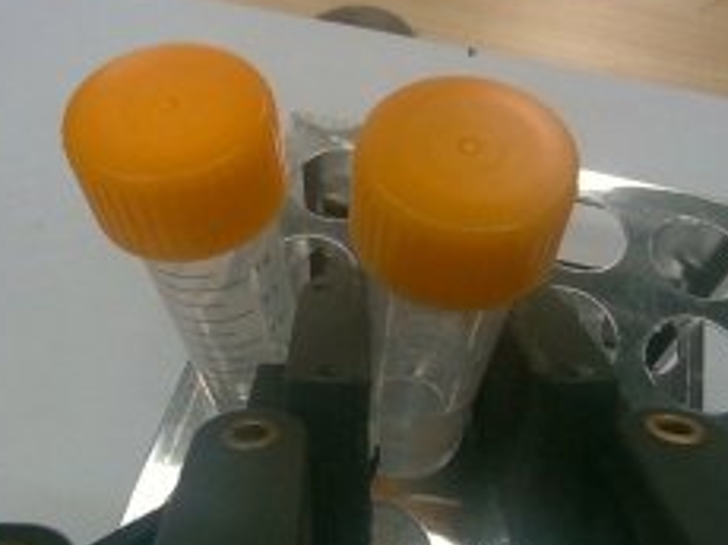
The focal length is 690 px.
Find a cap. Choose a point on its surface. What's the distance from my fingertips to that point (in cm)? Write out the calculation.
Where the fingertips would meet: at (426, 375), depth: about 11.2 cm
Cap: at (169, 131), depth: about 6.5 cm
Forward = object depth - fingertip depth = 6.5 - 11.2 = -4.7 cm
Right of the fingertips: about -2.8 cm
Down from the fingertips: about -2.6 cm
Distance = sqrt(forward^2 + right^2 + down^2) = sqrt((-4.7)^2 + (-2.8)^2 + (-2.6)^2) = 6.1 cm
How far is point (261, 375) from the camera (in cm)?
8.5
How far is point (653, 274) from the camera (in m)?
0.129
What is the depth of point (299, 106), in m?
0.249
